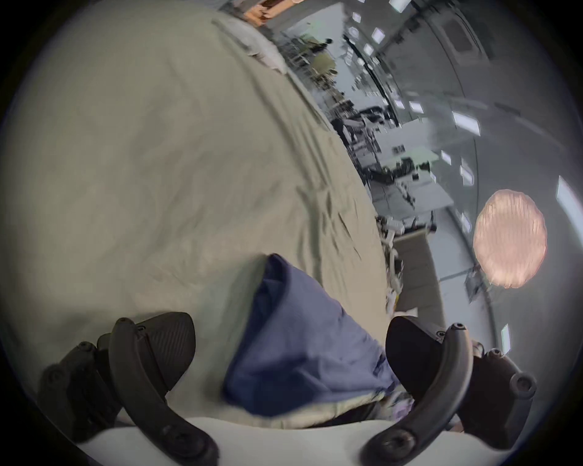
Quick sanity check: the spot at (194, 219) more than 30 centimeters out from the camera? True or false?
False.
Quick sanity check: the spot at (436, 186) more than 100 centimeters out from the camera? True or false?
True.
Quick sanity check: the spot at (212, 269) more than 6.2 centimeters out from the camera? True or false?
True.
Quick sanity check: the spot at (389, 222) more than 200 centimeters out from the camera? True or false?
False.
Quick sanity check: the spot at (404, 161) more than 340 centimeters out from the camera? True or false?
False.
Quick sanity check: the spot at (310, 230) more than 54 centimeters out from the camera? True or false?
False.
How far from the spot at (404, 161) is the spot at (198, 253), in cm? Number only.
318.1
